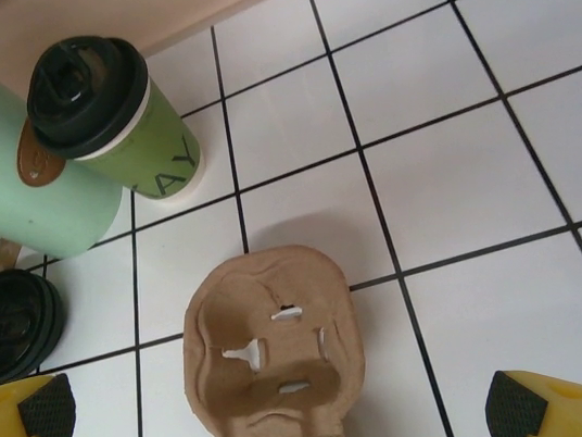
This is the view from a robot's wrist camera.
Relative to the camera, the takeout coffee at (129, 137) sits at a depth of 10.7 in.
From the viewpoint of this photo, the brown pulp cup carrier at (269, 353) is 11.0 in away.
The segment joining the spare lid at (5, 323) and the brown pulp cup carrier at (269, 353) has a length of 8.8 in.
From the viewpoint of this photo, the spare lid at (5, 323) is 13.0 in away.
The distance between the lens and the point at (546, 326) is 9.3 in.
The estimated depth of the point at (70, 350) from the camera is 13.2 in.
Looking through the camera, the point at (204, 249) is about 13.0 in away.
